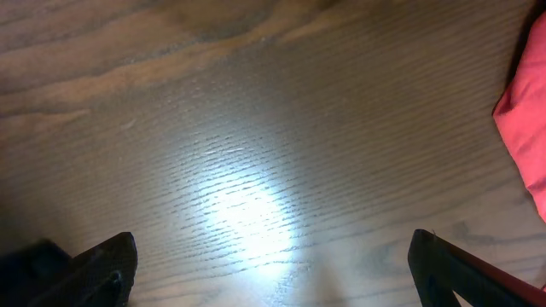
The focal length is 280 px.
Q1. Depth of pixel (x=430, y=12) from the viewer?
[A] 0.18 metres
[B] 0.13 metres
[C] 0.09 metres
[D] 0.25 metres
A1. A

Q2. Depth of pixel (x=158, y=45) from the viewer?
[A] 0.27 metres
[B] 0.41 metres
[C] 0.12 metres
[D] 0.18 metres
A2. D

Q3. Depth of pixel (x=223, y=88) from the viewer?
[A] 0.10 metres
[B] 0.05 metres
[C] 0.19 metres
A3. C

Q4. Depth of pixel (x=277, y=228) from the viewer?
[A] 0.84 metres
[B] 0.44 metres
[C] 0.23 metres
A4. C

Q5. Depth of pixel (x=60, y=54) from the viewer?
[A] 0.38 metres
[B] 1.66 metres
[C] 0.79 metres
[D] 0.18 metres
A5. D

